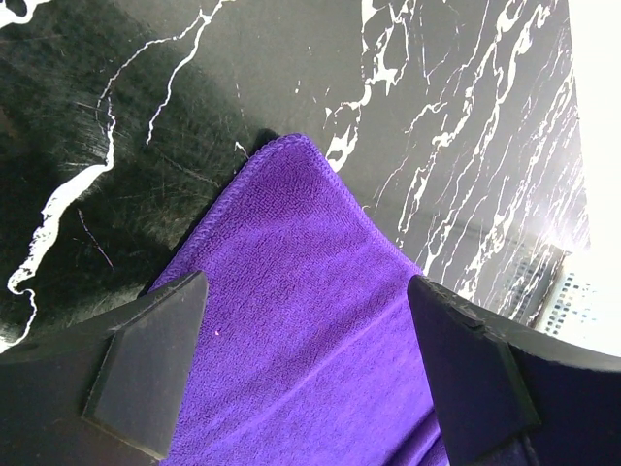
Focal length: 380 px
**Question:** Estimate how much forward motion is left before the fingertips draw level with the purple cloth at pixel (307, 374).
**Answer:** 0.5 centimetres in the pointing direction.

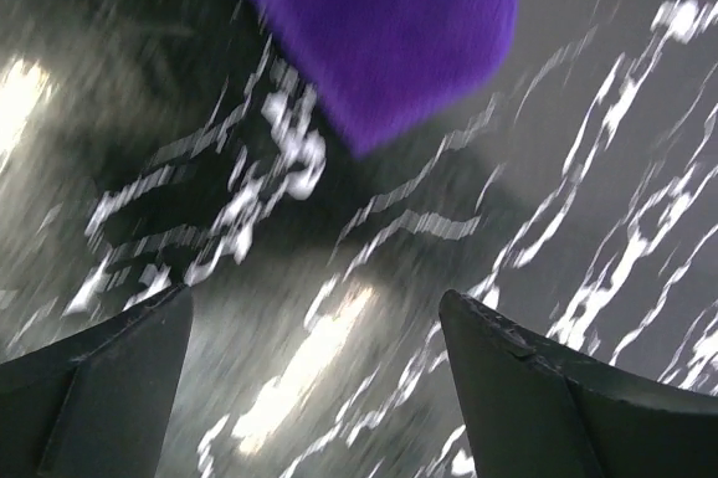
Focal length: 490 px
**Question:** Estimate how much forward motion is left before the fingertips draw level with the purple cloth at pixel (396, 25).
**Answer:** 6.2 centimetres in the pointing direction.

